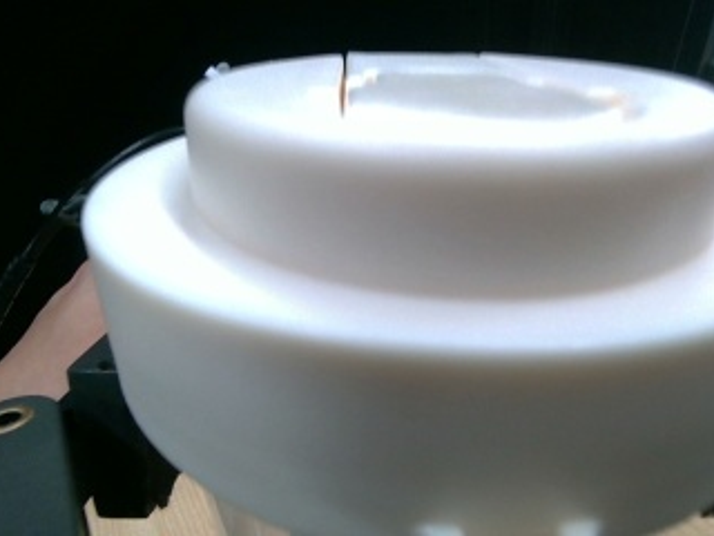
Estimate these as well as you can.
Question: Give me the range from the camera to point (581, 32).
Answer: 4.3 ft.

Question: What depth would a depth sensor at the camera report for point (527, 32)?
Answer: 4.5 ft.

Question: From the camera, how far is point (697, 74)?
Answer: 3.9 ft.

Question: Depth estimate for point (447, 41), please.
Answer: 4.0 ft.

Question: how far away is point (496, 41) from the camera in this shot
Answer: 4.4 ft.

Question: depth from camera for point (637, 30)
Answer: 3.9 ft.

